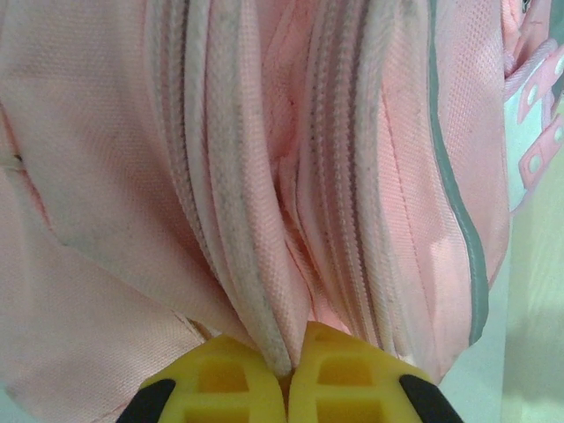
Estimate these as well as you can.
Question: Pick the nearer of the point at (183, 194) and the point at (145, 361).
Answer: That's the point at (183, 194).

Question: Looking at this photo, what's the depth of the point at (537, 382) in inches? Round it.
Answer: It's roughly 23 inches from the lens.

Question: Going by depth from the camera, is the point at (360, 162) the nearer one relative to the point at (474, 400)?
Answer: yes

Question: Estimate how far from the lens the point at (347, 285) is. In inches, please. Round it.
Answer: The point at (347, 285) sits about 3 inches away.

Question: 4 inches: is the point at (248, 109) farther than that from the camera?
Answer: no

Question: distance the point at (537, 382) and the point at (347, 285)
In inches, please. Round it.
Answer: That's roughly 27 inches.

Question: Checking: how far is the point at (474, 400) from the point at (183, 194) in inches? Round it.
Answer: Approximately 22 inches.

